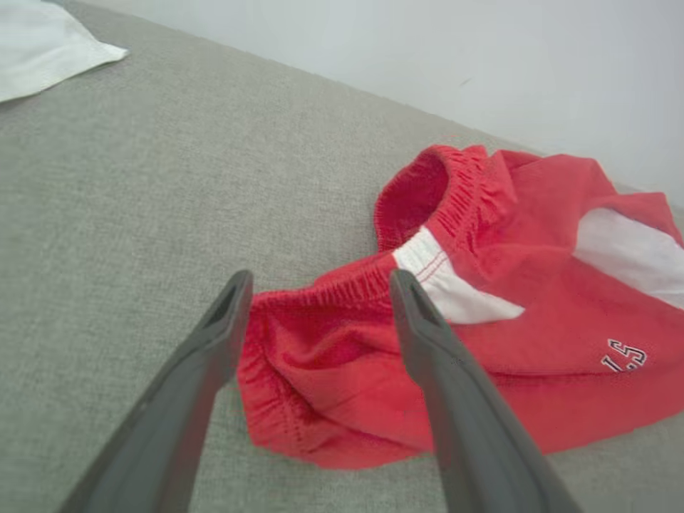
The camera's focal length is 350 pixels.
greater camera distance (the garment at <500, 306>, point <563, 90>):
Point <563, 90>.
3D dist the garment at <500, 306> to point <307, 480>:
11.5 cm.
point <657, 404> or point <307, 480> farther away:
Point <657, 404>.
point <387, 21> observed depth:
47.3 cm.
